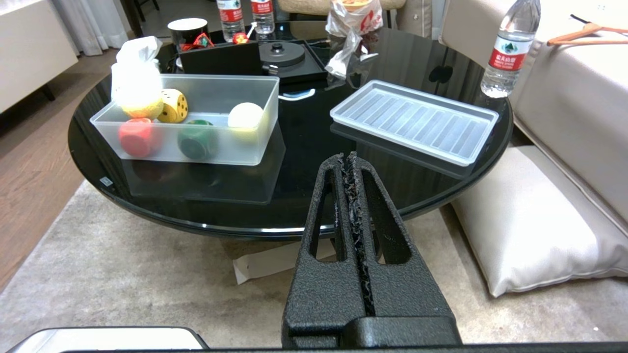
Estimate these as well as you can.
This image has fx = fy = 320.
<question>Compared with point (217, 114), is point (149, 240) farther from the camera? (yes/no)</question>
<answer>yes</answer>
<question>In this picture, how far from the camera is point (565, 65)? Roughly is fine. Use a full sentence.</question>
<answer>The depth of point (565, 65) is 34 in.</answer>
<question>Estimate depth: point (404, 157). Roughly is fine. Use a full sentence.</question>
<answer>The distance between the camera and point (404, 157) comes out to 20 in.</answer>
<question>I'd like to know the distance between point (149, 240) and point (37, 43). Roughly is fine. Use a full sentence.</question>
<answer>distance from point (149, 240) to point (37, 43) is roughly 48 in</answer>
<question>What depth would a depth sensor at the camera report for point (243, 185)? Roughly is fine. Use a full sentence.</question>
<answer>From where the picture was taken, point (243, 185) is about 19 in away.</answer>
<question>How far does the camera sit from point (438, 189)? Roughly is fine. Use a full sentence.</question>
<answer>From where the picture was taken, point (438, 189) is about 18 in away.</answer>
